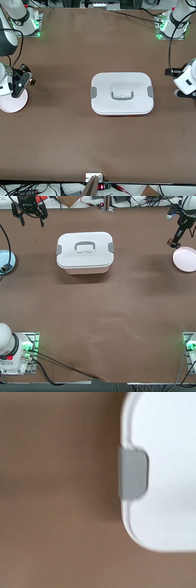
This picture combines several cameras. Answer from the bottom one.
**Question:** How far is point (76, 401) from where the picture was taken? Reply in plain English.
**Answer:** I'd say 0.443 m.

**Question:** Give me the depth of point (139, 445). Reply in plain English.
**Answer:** Close to 0.317 m.

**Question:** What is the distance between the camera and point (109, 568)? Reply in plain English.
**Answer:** I'd estimate 0.580 m.

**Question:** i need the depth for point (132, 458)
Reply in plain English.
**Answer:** It's roughly 0.321 m from the lens.

